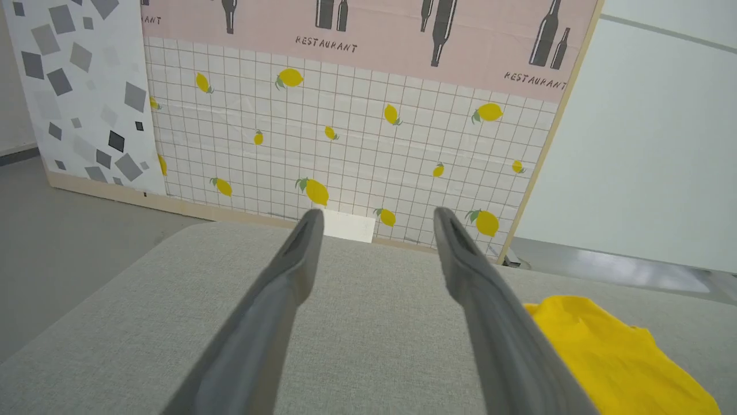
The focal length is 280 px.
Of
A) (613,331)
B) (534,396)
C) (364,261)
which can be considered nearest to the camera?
(534,396)

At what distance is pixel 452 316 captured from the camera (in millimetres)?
333

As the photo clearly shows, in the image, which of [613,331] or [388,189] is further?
[388,189]

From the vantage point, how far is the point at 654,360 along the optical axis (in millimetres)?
222

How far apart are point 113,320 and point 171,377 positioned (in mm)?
111

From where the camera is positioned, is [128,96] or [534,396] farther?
[128,96]

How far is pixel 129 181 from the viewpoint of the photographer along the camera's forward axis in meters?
1.043

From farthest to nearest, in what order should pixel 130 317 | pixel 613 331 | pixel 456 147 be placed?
pixel 456 147, pixel 130 317, pixel 613 331

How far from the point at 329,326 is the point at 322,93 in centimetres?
70.5

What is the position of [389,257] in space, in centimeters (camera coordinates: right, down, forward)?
(3.4, 9.5, 43.6)

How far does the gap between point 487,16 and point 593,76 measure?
0.475 m

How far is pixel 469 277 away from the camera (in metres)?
0.077

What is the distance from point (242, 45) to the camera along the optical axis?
80.4 cm

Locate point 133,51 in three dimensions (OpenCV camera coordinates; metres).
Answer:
(-0.719, -0.446, 0.834)

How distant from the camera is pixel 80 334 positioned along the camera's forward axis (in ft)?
0.862

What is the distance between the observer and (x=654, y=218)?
3.503ft

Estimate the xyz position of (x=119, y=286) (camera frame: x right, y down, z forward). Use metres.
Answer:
(-0.300, 0.110, 0.327)

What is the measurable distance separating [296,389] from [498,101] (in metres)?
0.833

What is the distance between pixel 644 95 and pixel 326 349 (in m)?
1.257

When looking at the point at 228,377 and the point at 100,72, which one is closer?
the point at 228,377

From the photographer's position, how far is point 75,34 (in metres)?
0.829

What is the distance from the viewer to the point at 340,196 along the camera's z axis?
97.0 centimetres

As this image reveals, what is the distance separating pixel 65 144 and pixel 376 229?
1.212 meters
